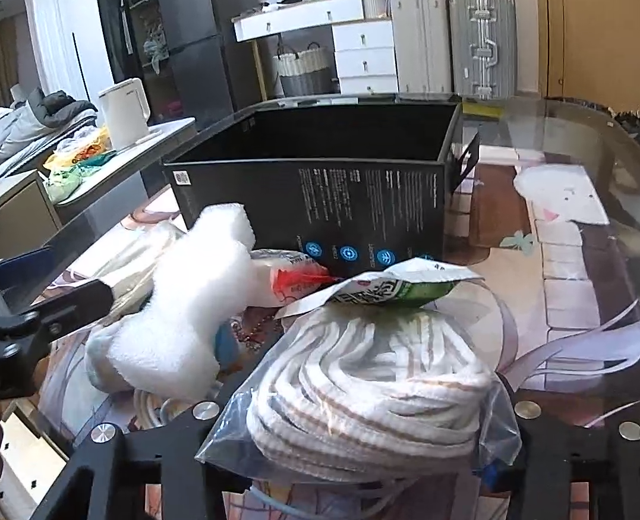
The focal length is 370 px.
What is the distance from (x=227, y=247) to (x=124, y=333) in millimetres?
56

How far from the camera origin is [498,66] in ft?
4.955

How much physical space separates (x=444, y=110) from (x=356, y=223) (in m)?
0.123

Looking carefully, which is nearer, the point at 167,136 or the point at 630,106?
the point at 167,136

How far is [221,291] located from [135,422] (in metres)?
0.091

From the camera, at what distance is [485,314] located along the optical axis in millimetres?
173

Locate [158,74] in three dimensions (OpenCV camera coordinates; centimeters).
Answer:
(-130.9, -142.0, 239.7)

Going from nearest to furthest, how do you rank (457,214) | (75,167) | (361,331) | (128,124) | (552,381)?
(361,331)
(552,381)
(457,214)
(75,167)
(128,124)

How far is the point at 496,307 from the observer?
17.5 cm

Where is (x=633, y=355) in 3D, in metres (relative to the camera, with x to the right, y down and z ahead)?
(0.152, 0.049, 0.126)

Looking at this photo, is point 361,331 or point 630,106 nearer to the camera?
point 361,331

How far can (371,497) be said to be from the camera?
0.113m

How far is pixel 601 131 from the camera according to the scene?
37.5 centimetres

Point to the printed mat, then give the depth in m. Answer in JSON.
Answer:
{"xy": [574, 315], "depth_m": 0.157}

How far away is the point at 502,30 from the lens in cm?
138.1

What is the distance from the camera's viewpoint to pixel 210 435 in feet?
0.232

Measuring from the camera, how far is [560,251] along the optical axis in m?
0.198

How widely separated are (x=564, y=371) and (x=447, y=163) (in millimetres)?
113
